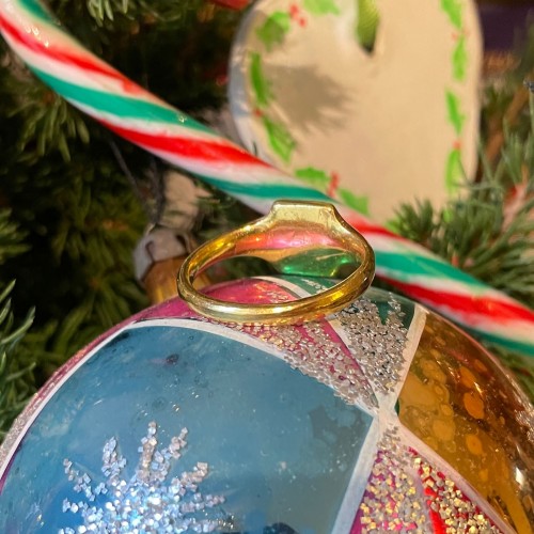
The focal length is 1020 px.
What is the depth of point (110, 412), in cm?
9.2
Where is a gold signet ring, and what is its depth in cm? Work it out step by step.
Location: (287, 254)
Edge pixels: (178, 282), (371, 248)
Apparent span = sqrt((371 - 178)**2 + (282 - 248)**2) = 196 px
Real span ~ 2.0 cm
Depth = focal length * real span / apparent span = 1020 * 2.0 / 196 = 10.4 cm
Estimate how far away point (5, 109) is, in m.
0.143
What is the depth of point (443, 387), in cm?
9.4
